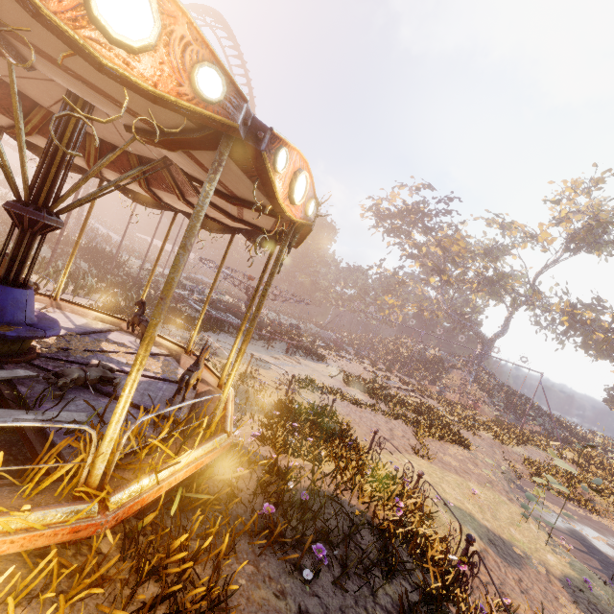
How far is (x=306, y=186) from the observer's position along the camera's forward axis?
3.67 metres

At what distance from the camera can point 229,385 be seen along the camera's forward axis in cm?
454

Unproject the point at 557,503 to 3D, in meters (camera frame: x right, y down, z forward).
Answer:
(11.27, 8.81, 13.79)

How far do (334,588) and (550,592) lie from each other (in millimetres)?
6462

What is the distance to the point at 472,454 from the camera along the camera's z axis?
14.2 m

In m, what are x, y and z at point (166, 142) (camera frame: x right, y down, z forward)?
(-1.45, -1.70, 3.18)

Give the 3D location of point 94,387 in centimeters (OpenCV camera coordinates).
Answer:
(-324, 122, 468)

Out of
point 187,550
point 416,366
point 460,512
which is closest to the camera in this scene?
point 187,550

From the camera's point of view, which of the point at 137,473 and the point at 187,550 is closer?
the point at 137,473

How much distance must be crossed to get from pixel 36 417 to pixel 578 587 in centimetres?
1187

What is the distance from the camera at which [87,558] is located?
8.85 feet

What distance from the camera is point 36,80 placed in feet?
15.5

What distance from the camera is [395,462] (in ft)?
31.7

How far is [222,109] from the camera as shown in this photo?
2342 millimetres

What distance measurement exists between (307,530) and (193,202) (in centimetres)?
636

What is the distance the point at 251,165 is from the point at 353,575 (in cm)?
544

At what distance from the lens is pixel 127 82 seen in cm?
200

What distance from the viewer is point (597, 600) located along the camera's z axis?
7.37m

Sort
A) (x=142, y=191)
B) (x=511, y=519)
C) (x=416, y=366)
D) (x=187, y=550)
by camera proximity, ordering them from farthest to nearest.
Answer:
(x=416, y=366) → (x=511, y=519) → (x=142, y=191) → (x=187, y=550)

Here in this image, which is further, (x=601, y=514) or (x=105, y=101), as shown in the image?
(x=601, y=514)

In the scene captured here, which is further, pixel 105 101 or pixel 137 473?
pixel 137 473

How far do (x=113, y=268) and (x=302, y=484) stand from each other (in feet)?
87.1

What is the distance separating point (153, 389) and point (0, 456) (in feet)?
10.4
